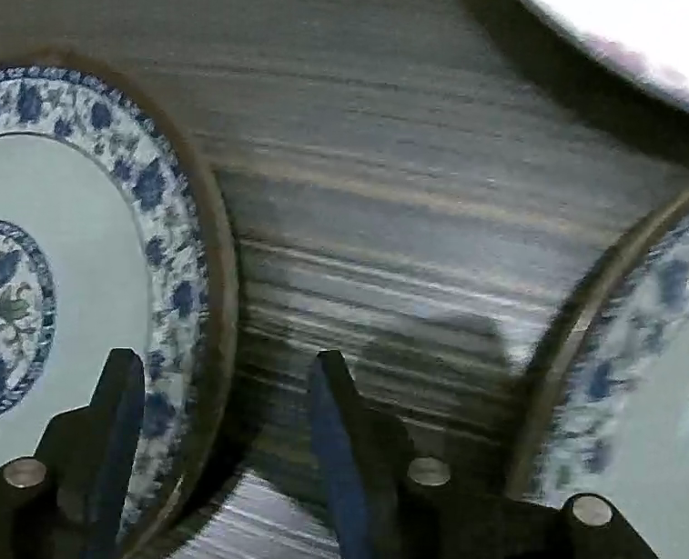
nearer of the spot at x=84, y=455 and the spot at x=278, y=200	spot at x=84, y=455
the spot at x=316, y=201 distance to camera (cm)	16.6
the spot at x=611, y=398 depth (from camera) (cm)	13.1
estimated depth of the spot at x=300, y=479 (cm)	15.2
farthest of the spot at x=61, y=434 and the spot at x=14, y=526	spot at x=61, y=434
